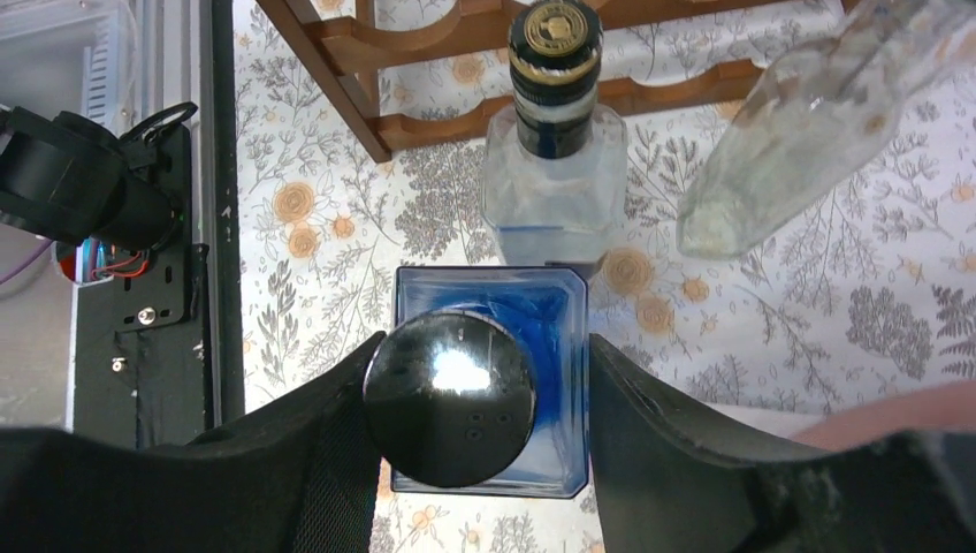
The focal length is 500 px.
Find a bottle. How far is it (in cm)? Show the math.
Location: (554, 183)
Edge pixels: (488, 133), (627, 142)
Apparent size = √((627 - 488)² + (142 - 133)²) = 139 px
Physical size ≈ 6.1 cm
Distance from the camera = focal length · physical size / apparent size = 500 · 6.1 / 139 = 21.9 cm
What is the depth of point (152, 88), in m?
0.503
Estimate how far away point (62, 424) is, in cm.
43.0
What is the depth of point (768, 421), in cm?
35.8
